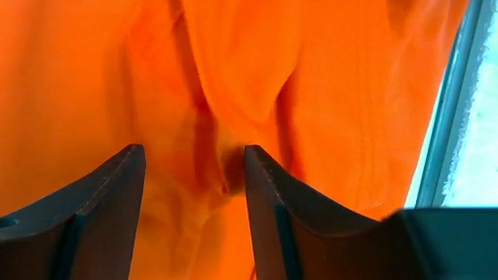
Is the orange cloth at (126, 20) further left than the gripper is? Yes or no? yes
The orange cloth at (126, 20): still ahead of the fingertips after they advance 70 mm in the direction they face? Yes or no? no
